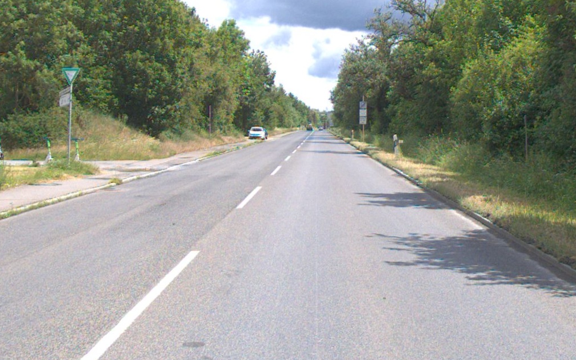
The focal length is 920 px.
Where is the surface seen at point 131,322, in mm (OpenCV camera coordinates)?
(-1219, 1051, 7370)

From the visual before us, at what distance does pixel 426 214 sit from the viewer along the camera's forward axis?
54.0 feet

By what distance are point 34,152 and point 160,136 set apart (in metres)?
12.7

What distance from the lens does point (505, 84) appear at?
31.6m

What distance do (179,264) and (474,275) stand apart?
127 inches

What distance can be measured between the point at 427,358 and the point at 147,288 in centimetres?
350

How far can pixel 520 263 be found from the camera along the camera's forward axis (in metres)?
10.7

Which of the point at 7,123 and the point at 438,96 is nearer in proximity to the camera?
the point at 7,123

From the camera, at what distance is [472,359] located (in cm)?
620

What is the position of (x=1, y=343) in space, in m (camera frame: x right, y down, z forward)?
(-2.07, 1.12, 6.89)

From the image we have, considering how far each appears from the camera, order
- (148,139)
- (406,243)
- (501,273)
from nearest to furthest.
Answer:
(501,273) < (406,243) < (148,139)

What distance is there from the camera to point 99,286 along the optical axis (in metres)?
9.14

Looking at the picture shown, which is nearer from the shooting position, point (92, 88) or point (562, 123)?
point (562, 123)

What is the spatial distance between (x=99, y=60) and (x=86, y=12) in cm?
302

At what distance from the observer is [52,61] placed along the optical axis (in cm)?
4802

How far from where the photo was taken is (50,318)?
25.5 ft

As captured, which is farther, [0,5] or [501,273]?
[0,5]

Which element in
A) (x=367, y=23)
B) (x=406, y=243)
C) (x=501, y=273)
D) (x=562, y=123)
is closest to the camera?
(x=501, y=273)

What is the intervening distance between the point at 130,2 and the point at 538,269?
45.7m

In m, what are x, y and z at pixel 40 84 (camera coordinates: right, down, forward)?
(-12.01, -4.45, 45.52)

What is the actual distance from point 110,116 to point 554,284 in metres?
43.7

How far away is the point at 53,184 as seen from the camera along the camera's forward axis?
1042 inches

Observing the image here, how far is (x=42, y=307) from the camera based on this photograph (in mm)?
8297
